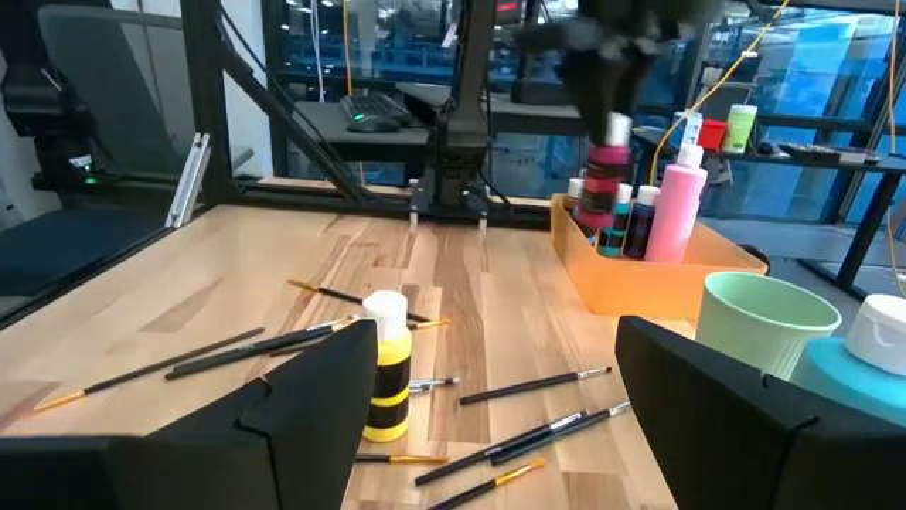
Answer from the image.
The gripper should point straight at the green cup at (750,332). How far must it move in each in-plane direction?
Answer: 0.173 m right, then 0.093 m down
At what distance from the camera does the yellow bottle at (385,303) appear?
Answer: 0.273 m
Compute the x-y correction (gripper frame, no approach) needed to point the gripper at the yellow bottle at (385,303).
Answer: 0.056 m left, then 0.068 m down
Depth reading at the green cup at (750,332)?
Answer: 0.290 m
